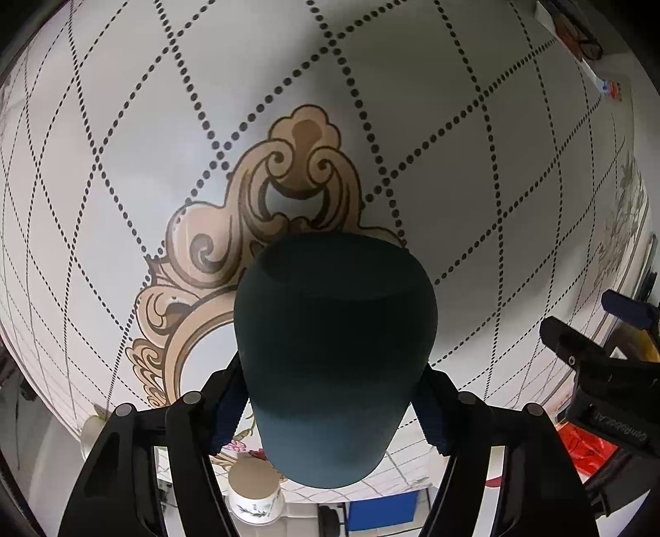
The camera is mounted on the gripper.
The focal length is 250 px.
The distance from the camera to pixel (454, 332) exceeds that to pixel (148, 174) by 5.6 centimetres.
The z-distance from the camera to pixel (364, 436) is 7.7 centimetres.
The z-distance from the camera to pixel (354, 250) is 8.8 centimetres.
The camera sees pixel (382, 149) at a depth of 8.5 centimetres.
